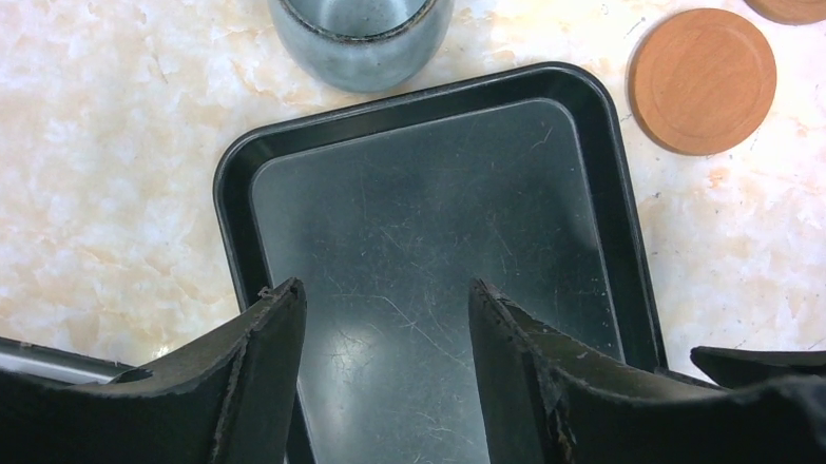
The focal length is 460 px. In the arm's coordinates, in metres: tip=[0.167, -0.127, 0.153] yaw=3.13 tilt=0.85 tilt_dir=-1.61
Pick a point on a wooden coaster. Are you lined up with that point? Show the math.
Wooden coaster: pixel (703, 68)
Spot straight below the gripper: (379, 257)
Error right in the image ≈ 0.202 m
Error up in the image ≈ 0.119 m
Image right, in the arm's axes = (cos(yaw), sin(yaw)) = (cos(3.13), sin(3.13)) = (-1.000, 0.012)
Image up, in the arm's axes = (-sin(yaw), cos(yaw)) = (-0.012, -1.000)
Move = error right · image right + error up · image up = 0.202 · (-1.000, 0.012) + 0.119 · (-0.012, -1.000) = (-0.203, -0.117) m
Goal = tip + move = (0.167, -0.127) + (-0.203, -0.117) = (-0.036, -0.244) m
Length of the move = √((-0.203)² + (-0.117)²) = 0.234 m
Lined up (within 0.02 m)? 0.234 ≥ 0.02, so no
